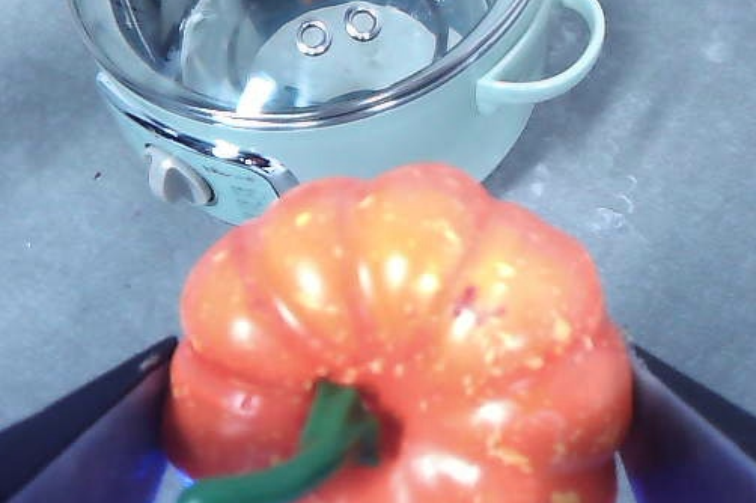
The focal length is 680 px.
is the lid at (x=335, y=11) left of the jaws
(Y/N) Y.
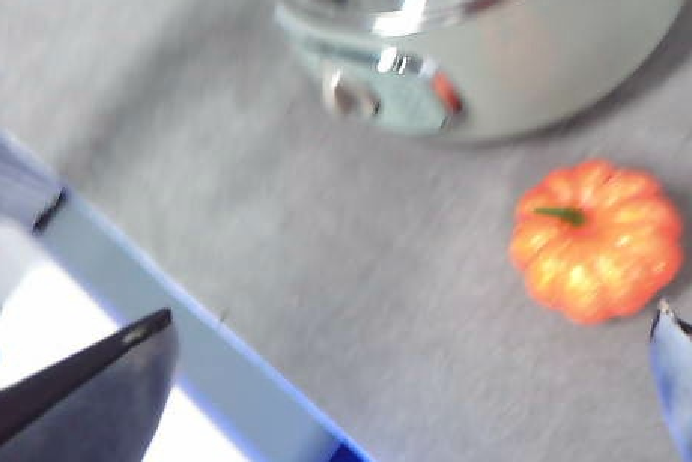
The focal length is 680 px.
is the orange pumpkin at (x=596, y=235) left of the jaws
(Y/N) N.
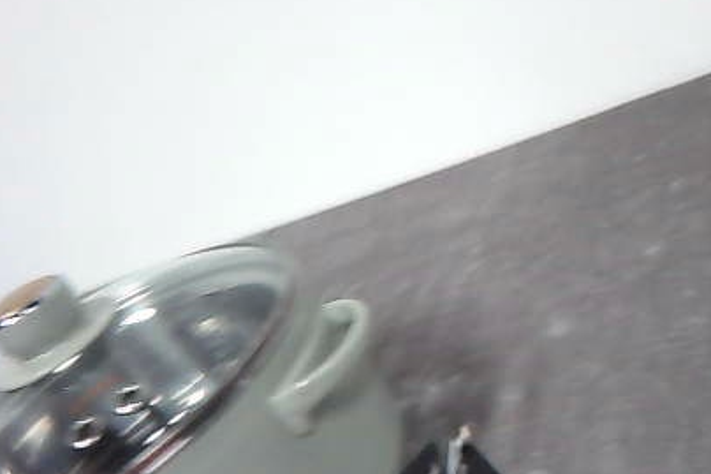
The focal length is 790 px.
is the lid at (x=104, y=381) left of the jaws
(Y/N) Y.
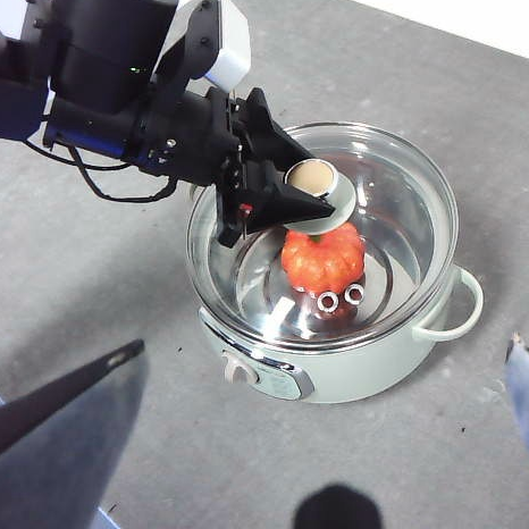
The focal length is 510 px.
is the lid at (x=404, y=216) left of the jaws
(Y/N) N.
